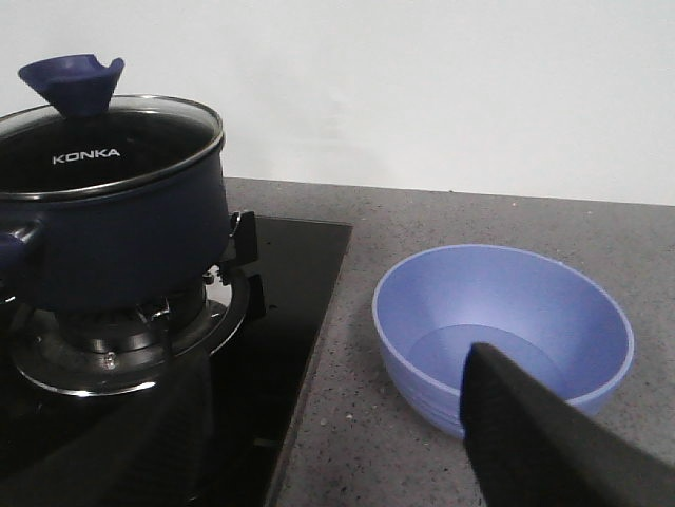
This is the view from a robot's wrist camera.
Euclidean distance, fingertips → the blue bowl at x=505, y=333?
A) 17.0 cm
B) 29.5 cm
B)
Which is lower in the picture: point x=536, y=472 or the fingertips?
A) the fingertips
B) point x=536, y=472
B)
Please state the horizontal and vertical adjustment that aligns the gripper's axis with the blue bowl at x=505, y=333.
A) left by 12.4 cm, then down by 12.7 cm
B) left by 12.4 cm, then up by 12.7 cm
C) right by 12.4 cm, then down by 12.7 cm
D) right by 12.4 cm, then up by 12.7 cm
C)
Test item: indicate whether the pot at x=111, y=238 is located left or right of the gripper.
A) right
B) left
B)
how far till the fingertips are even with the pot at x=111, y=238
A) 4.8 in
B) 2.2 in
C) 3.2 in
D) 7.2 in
D)
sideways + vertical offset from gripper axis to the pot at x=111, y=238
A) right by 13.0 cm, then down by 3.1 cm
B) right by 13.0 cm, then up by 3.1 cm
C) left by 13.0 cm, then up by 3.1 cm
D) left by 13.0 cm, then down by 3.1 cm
D)
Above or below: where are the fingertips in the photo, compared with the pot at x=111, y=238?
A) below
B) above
A)
